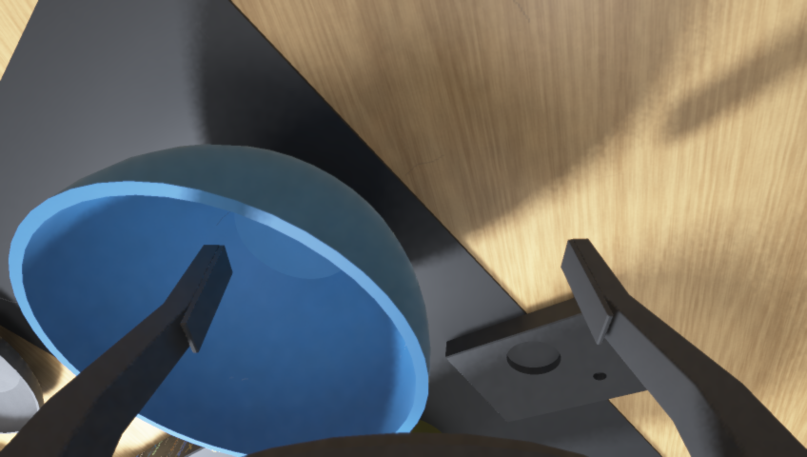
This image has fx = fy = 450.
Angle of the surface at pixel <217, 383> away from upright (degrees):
17°
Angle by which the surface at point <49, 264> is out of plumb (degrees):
5°
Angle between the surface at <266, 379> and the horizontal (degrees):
65°
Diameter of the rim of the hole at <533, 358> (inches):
0.9 inches
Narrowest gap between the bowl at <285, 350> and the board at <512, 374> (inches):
1.6 inches
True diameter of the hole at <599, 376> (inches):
0.2 inches
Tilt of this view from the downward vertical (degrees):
38°
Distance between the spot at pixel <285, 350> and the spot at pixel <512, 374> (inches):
3.8 inches
